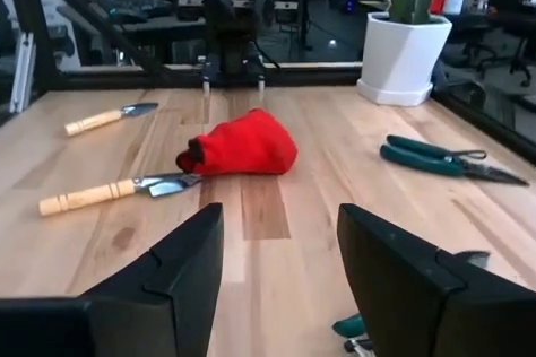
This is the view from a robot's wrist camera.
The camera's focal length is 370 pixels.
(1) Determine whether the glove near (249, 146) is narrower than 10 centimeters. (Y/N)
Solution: Y.
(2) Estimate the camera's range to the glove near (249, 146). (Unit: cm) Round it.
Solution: About 41 centimeters.
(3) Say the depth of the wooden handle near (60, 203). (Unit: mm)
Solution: That's 364 millimeters.
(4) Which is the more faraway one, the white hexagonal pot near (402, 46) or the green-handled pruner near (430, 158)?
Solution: The more distant is the white hexagonal pot.
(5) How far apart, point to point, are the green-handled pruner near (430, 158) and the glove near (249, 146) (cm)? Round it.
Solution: 22 centimeters
